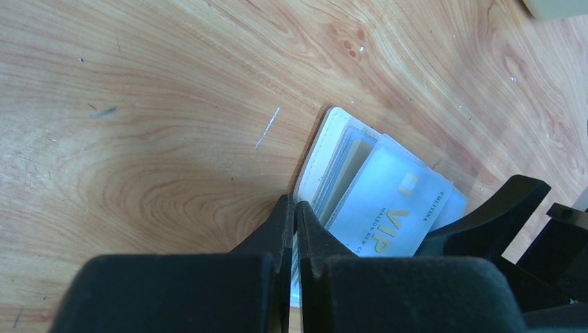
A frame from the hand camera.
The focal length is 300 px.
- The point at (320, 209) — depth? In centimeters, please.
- Maybe 15.9 cm.
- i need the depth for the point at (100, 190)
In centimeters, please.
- Approximately 10.8 cm.
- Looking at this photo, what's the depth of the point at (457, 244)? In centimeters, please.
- 17.0 cm from the camera.
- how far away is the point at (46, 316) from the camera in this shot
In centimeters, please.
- The depth is 10.6 cm.
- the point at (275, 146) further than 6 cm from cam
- yes
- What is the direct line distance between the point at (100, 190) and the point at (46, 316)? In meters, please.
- Approximately 0.049 m.
